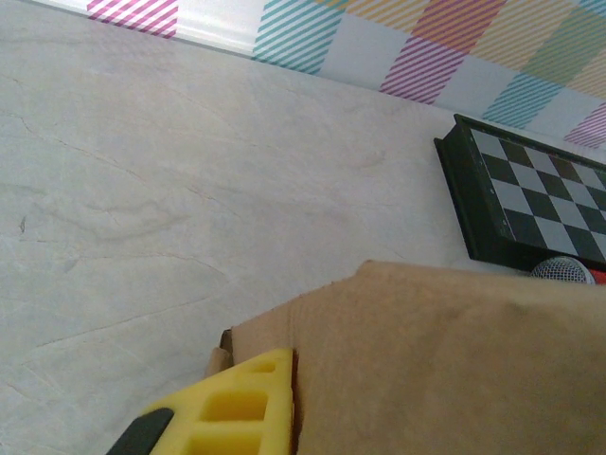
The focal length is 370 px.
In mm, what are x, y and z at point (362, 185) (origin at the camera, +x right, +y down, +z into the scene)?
(65, -44, 376)

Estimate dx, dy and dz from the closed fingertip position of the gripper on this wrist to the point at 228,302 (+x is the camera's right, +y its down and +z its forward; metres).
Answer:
(-0.049, 0.016, 0.166)

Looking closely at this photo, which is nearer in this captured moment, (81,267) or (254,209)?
(81,267)

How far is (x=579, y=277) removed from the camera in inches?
12.97

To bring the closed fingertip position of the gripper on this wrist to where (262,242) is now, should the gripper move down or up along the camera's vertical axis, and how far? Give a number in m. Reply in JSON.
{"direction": "up", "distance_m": 0.024}

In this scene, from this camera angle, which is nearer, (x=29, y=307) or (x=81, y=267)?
(x=29, y=307)

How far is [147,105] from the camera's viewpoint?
339mm

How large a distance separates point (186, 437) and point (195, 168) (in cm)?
28.2

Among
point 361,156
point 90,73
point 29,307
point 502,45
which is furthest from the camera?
point 502,45

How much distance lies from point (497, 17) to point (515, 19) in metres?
0.024

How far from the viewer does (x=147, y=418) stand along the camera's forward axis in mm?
61

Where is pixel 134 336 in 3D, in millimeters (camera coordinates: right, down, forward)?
(-99, 66, 226)

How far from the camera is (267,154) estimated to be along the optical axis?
35.5 cm

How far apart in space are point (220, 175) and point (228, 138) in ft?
0.159

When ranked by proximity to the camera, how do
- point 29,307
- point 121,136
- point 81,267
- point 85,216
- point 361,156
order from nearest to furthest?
1. point 29,307
2. point 81,267
3. point 85,216
4. point 121,136
5. point 361,156

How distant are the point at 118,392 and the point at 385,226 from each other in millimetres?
255

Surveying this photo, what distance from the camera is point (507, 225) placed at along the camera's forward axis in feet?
1.158

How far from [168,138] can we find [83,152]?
0.221ft

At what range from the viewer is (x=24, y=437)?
18.3 cm

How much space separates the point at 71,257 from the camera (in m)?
0.240

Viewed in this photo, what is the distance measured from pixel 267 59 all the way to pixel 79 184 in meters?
0.277

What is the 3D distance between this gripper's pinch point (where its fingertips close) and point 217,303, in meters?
0.173

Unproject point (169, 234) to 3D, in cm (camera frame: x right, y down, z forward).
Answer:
(-9.4, 0.4, 27.3)

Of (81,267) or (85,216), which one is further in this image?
(85,216)

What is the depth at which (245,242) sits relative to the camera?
0.956ft

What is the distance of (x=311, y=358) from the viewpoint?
0.078 metres

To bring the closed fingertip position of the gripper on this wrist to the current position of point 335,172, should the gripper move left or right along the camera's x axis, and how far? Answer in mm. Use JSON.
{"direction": "right", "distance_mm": 37}
